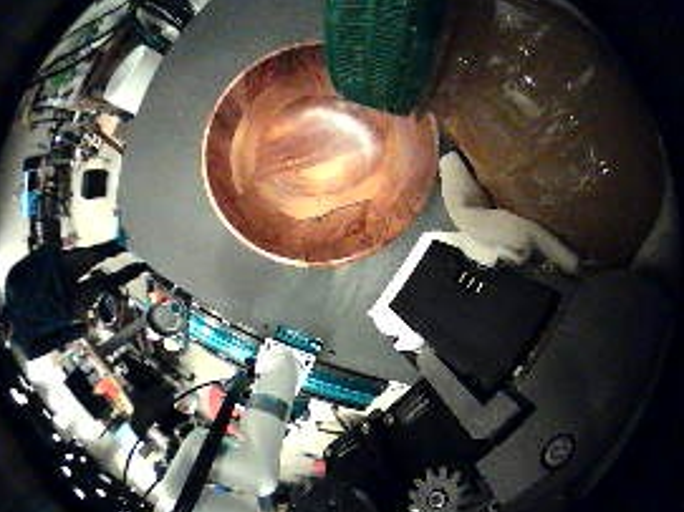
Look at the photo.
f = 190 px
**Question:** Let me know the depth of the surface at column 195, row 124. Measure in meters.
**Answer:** 0.257

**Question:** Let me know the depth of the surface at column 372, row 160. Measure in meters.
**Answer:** 0.233

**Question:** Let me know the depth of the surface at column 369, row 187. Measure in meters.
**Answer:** 0.235

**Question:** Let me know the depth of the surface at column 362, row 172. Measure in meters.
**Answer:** 0.240

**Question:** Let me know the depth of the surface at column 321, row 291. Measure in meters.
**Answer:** 0.312

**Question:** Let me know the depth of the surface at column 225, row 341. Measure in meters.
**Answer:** 0.477

